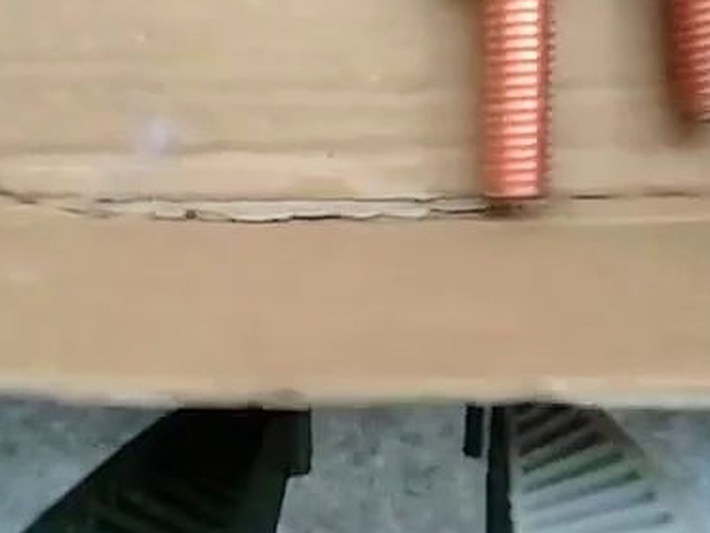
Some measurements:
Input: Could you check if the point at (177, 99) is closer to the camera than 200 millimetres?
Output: yes
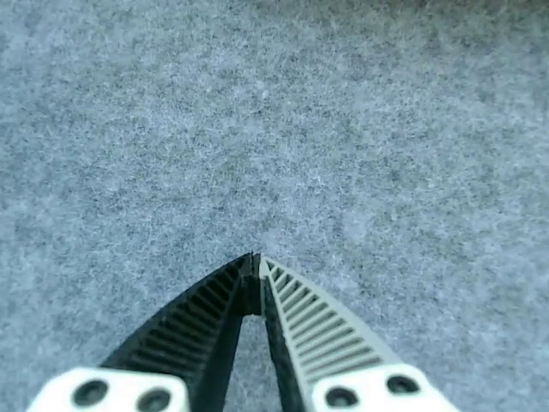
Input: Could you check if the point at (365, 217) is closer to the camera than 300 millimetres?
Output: yes
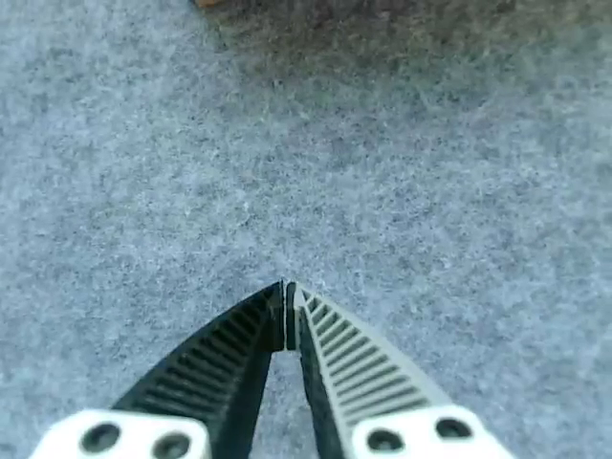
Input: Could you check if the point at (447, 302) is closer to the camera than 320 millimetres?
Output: yes
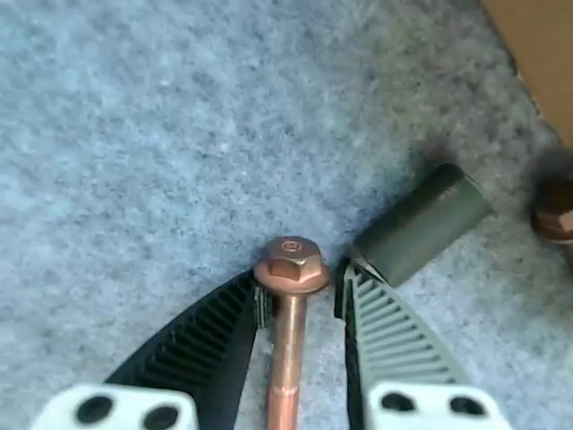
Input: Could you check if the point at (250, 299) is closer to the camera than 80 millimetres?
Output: no
